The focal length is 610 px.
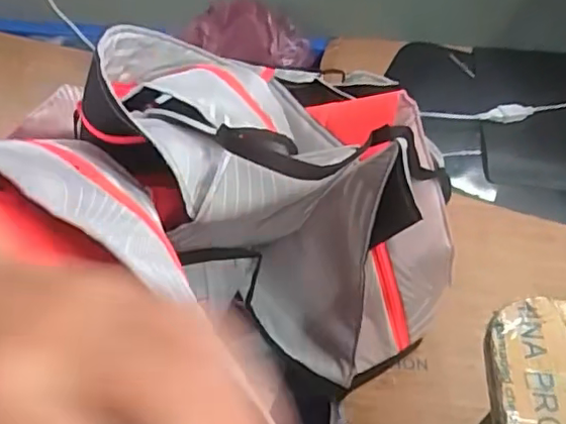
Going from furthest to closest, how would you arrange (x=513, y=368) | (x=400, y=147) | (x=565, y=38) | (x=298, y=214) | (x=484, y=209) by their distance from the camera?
(x=565, y=38) > (x=484, y=209) > (x=298, y=214) > (x=400, y=147) > (x=513, y=368)

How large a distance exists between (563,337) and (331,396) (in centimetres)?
26.9

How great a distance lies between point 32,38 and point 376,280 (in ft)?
2.38

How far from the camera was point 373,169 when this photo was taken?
1.474 ft

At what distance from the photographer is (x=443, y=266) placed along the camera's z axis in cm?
55.6

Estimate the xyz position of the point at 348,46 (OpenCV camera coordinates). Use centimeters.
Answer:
(10.1, -25.7, 94.1)

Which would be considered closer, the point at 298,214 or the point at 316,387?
the point at 298,214

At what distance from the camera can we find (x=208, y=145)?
43.0 centimetres

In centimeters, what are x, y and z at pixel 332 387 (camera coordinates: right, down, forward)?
(4.5, 16.2, 55.8)

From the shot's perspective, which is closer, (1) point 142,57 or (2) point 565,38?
(1) point 142,57

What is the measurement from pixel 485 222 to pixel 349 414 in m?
0.29

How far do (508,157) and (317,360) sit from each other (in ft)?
1.39

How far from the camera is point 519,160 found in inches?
31.64

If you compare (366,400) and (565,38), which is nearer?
(366,400)

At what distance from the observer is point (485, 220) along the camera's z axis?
2.340ft

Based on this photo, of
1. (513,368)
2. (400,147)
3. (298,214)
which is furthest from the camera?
(298,214)

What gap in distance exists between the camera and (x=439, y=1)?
1050 millimetres

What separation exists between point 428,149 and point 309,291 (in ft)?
0.56

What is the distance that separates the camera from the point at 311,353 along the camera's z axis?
1.818ft

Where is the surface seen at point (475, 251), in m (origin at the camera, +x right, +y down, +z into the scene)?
(0.223, 0.046, 0.700)

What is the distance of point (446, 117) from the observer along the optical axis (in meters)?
0.82

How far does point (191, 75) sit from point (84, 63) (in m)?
0.50

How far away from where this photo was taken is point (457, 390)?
1.880ft
